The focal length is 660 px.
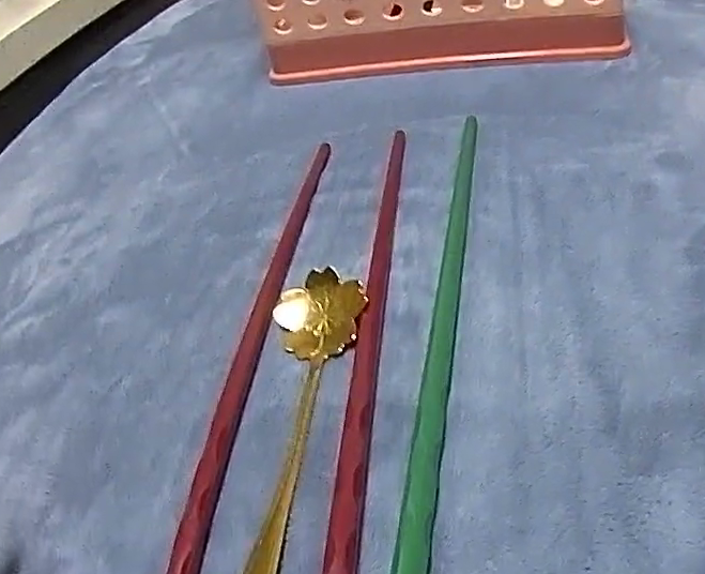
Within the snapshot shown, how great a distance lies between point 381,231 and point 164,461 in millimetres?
102

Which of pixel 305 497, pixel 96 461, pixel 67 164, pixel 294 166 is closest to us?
pixel 305 497

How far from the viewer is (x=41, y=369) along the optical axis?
0.22 metres

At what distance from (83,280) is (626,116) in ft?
0.75

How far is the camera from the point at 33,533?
0.17m

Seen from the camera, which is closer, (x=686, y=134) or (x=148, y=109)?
(x=686, y=134)

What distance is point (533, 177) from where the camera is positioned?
23.3 centimetres

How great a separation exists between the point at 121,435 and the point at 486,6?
9.71 inches

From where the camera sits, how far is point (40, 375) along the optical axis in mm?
221

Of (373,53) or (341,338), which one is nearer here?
(341,338)

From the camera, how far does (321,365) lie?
0.613 feet

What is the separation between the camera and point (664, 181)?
21.7 cm

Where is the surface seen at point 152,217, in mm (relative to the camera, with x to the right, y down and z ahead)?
(-85, -33, 277)

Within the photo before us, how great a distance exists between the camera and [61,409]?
0.673 feet

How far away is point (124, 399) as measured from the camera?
200 mm

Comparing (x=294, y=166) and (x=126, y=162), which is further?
(x=126, y=162)

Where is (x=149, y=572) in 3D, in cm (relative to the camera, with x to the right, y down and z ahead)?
(-5.3, 6.9, 15.1)

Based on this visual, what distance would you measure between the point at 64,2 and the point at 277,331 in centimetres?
52.3

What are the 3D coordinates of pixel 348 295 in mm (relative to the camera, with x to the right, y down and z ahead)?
(-1, 2, 190)

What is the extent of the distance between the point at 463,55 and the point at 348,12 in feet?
0.20

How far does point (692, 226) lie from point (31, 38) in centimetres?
55.1

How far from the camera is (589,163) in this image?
23.3 centimetres

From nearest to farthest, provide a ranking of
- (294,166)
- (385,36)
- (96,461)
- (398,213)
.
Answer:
(96,461) → (398,213) → (294,166) → (385,36)
